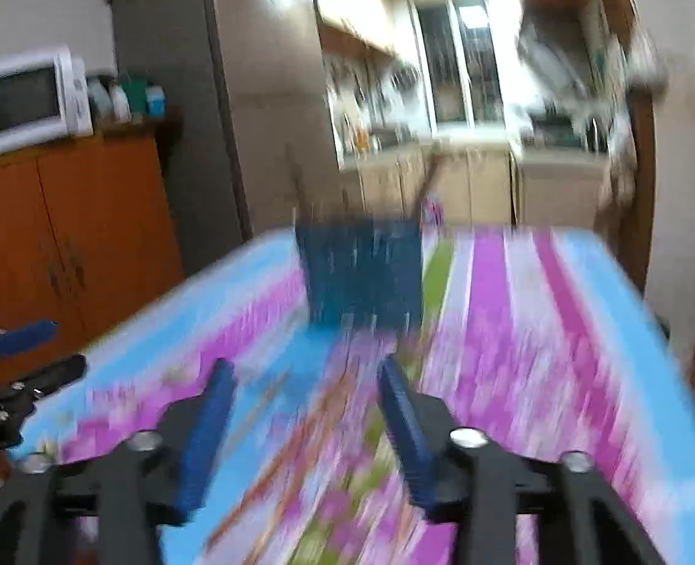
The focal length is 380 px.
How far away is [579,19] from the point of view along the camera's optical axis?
5.060 ft

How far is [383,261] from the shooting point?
41.1cm

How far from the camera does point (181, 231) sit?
4.043 feet

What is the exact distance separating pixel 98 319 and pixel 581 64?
2622mm

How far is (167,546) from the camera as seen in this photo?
0.673 feet

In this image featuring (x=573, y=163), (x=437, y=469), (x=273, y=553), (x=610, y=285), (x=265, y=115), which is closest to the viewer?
(x=437, y=469)

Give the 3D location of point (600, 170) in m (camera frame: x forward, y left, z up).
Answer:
(1.389, -1.161, 0.489)

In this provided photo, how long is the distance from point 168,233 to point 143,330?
2.164 feet

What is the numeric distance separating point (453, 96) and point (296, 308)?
11.514 ft

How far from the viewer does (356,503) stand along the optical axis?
0.801 feet

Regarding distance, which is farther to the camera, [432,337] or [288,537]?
[432,337]

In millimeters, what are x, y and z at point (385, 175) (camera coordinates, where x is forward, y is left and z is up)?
(2240, -235, 644)

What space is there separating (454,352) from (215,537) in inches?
11.84

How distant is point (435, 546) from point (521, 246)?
59.7 cm

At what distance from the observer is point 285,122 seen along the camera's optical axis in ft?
3.846

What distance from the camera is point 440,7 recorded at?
292.2 centimetres

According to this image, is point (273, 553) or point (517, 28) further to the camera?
point (517, 28)

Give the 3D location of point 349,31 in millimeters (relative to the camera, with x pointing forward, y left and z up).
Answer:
(2135, -56, 1660)

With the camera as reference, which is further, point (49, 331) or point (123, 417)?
point (123, 417)

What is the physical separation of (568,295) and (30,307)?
1113 millimetres

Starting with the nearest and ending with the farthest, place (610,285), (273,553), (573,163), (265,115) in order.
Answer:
1. (273,553)
2. (610,285)
3. (265,115)
4. (573,163)

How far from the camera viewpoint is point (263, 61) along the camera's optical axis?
3.425 feet

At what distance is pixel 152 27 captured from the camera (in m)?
0.973
